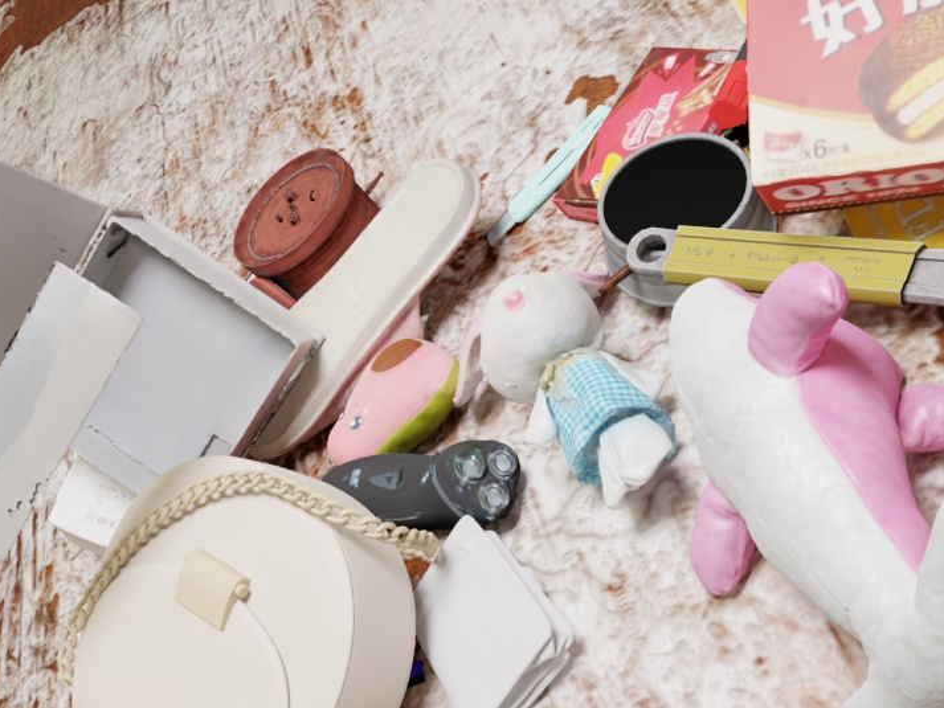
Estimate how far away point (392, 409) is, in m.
0.797
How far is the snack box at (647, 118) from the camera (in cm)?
81.3
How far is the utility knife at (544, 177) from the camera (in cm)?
87.1
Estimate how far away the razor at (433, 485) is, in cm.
75.8
